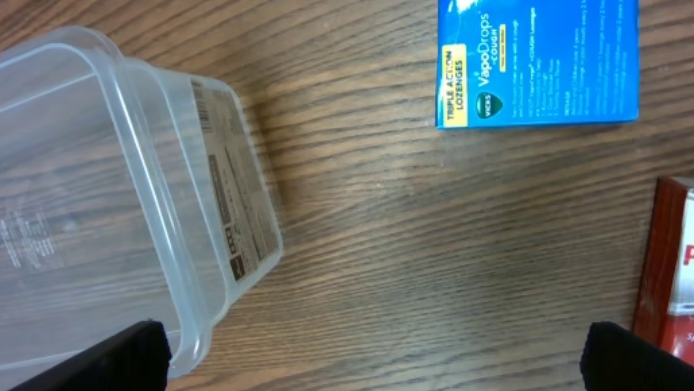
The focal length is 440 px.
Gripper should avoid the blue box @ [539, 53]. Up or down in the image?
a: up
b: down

b

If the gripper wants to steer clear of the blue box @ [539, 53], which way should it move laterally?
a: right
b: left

b

